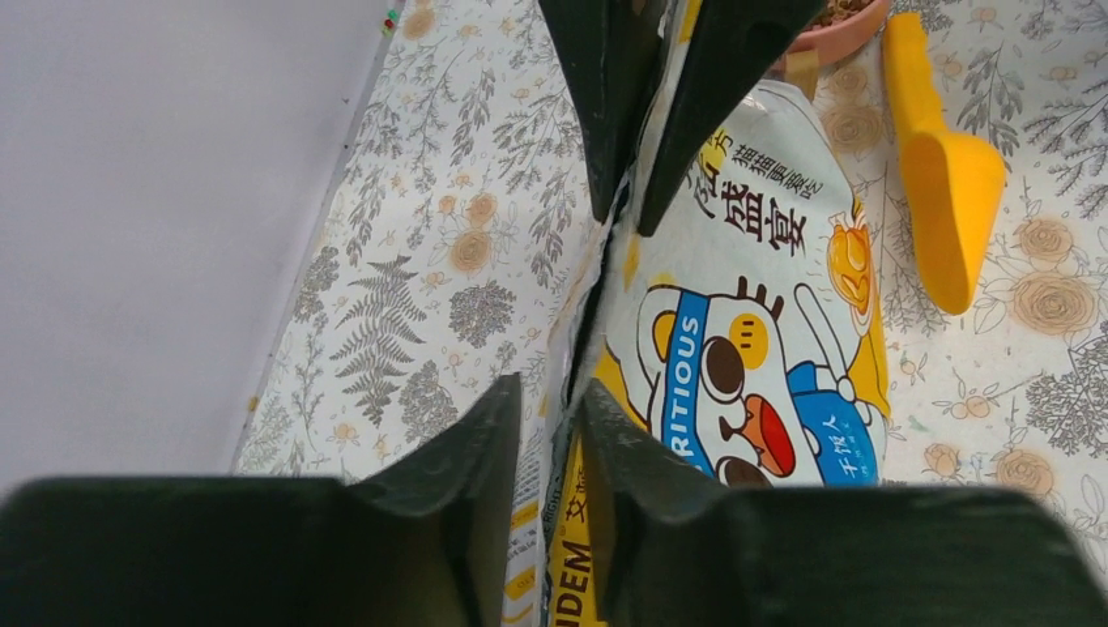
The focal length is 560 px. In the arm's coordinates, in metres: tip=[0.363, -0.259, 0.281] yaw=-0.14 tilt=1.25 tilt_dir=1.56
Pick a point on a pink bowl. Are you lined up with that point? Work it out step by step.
Pink bowl: at (836, 39)
Going straight down, the gripper lands at: (694, 471)
Gap right in the picture ≈ 0.130 m
Gap up in the picture ≈ 0.284 m
Picture right, in the arm's axes = (cos(yaw), sin(yaw)) = (cos(-0.14), sin(-0.14)) = (0.990, -0.140)
Picture up, in the arm's axes = (-sin(yaw), cos(yaw)) = (0.140, 0.990)
Move = gap right × picture right + gap up × picture up = 0.130 × (0.990, -0.140) + 0.284 × (0.140, 0.990) = (0.168, 0.263) m
Goal = tip + move = (0.363, -0.259) + (0.168, 0.263) = (0.531, 0.004) m
Distance to move = √(0.168² + 0.263²) = 0.312 m
Lined up (within 0.02 m)? 0.312 ≥ 0.02, so no
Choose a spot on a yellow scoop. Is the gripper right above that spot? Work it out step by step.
Yellow scoop: at (951, 163)
Going straight down, the gripper lands at: (694, 471)
Gap right in the picture ≈ 0.170 m
Gap up in the picture ≈ 0.162 m
Picture right, in the arm's axes = (cos(yaw), sin(yaw)) = (cos(-0.14), sin(-0.14)) = (0.990, -0.140)
Picture up, in the arm's axes = (-sin(yaw), cos(yaw)) = (0.140, 0.990)
Move = gap right × picture right + gap up × picture up = 0.170 × (0.990, -0.140) + 0.162 × (0.140, 0.990) = (0.191, 0.137) m
Goal = tip + move = (0.363, -0.259) + (0.191, 0.137) = (0.554, -0.122) m
Distance to move = √(0.191² + 0.137²) = 0.235 m
Lined up (within 0.02 m)? 0.235 ≥ 0.02, so no
